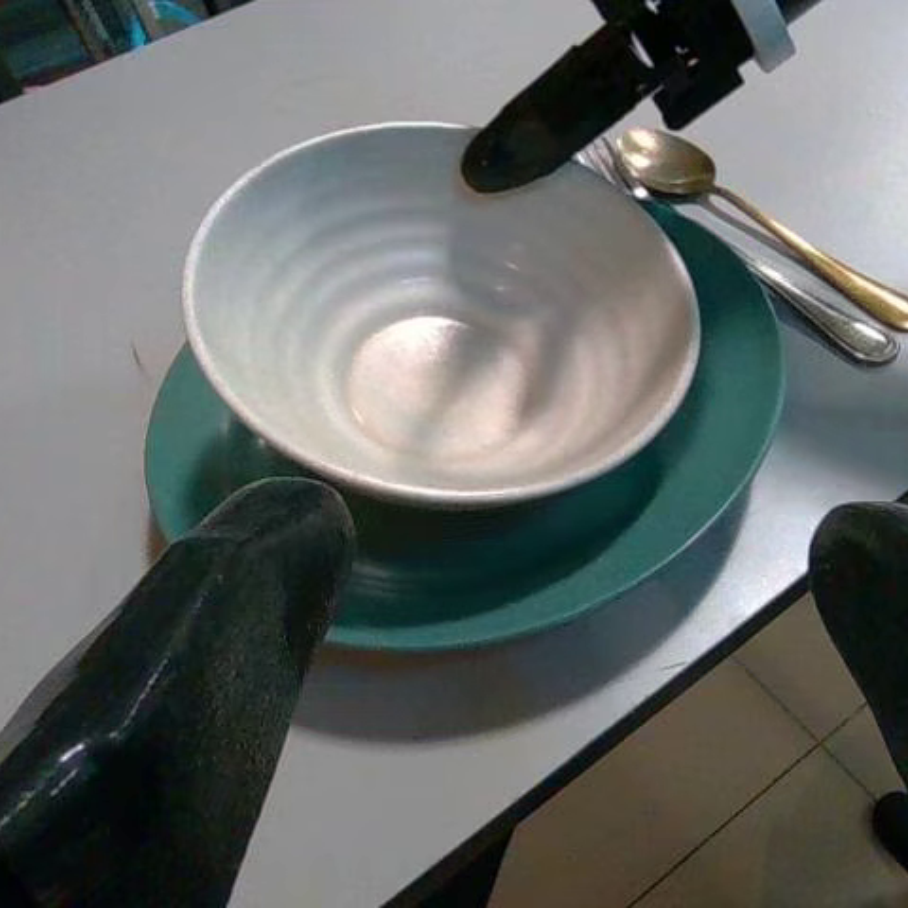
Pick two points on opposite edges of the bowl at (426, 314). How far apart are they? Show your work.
Physical size ≈ 15.3 cm
Edges: (194, 234), (679, 401)
Size in pixels = √((679 − 194)² + (401 − 234)²) = 513 px
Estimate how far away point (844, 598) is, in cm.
9.3
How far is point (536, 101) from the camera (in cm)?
25.2
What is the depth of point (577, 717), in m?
0.212
